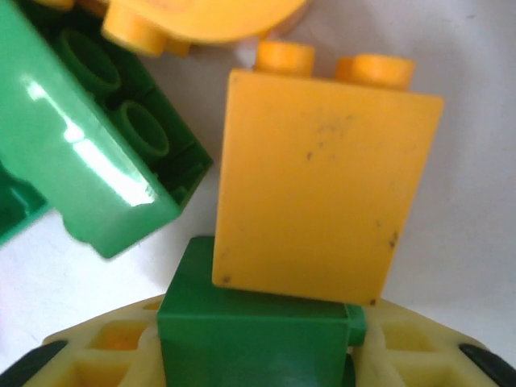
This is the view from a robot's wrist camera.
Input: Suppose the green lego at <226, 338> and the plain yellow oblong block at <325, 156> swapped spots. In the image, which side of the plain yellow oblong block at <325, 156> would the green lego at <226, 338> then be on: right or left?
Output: right
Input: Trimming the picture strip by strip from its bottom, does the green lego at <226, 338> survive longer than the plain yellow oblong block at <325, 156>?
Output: no
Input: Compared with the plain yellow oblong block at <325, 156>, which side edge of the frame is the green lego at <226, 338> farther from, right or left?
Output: right
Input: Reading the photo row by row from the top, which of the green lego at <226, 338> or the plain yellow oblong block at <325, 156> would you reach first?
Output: the plain yellow oblong block
